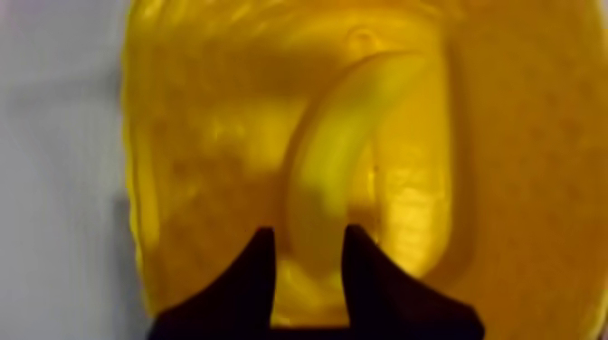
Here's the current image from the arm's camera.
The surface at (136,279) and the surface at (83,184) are 91 millimetres apart.
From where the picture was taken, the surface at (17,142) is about 257 millimetres away.
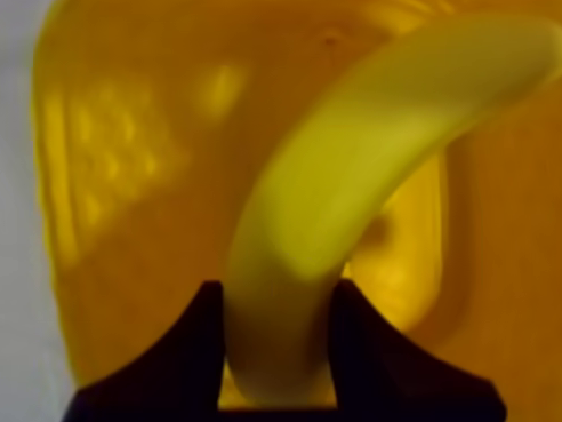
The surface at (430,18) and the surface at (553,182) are 106 millimetres apart.
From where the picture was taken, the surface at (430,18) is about 200 millimetres away.
